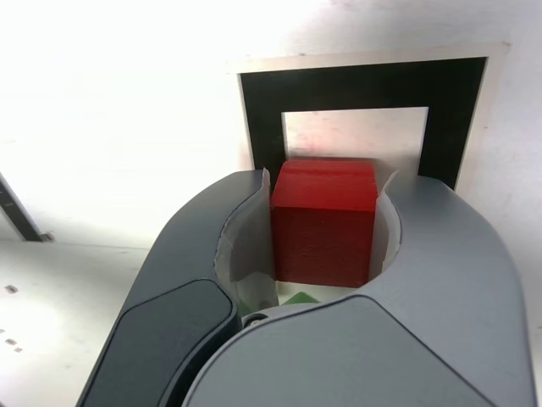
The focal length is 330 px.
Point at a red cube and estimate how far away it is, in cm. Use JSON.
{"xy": [323, 220], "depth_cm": 12.1}
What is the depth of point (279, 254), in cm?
13.2
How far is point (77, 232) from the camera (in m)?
0.229
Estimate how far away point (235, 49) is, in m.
0.138
